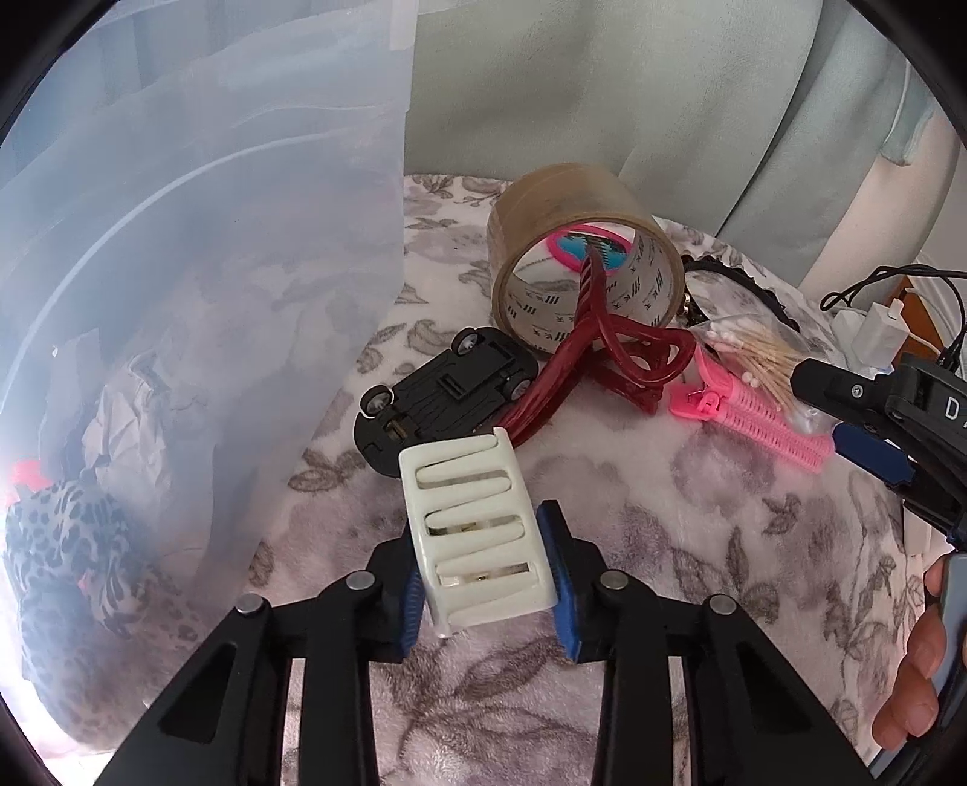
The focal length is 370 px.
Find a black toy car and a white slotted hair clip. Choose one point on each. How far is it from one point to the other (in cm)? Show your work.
Black toy car: at (448, 393), depth ≈ 13.6 cm
White slotted hair clip: at (478, 532), depth ≈ 8.8 cm
Offset in the image plane ≈ 3.9 cm
Depth offset = 13.6 - 8.8 = 4.8 cm
Total distance = sqrt(offset in the image plane^2 + depth offset^2) = sqrt(3.9^2 + 4.8^2) = 6.2 cm
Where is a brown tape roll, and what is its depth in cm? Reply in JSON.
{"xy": [562, 194], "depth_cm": 12.4}
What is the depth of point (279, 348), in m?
0.106
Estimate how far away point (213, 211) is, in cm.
5.5
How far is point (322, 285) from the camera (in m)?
0.119
